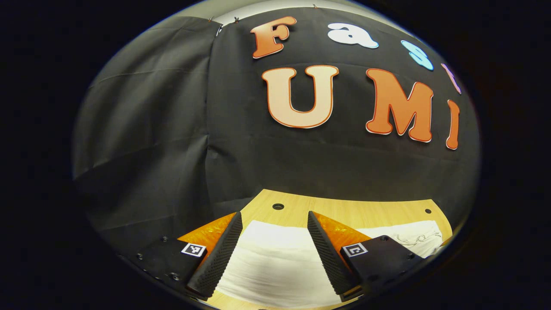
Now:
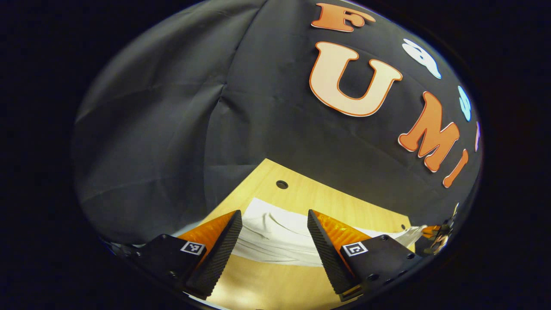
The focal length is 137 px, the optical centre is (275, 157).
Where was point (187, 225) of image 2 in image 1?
hidden
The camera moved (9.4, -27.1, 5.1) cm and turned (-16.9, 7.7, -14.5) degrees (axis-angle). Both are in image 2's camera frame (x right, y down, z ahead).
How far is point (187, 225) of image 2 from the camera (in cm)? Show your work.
In image 1: hidden, so can't triangulate
Estimated depth ~ 61.0 cm
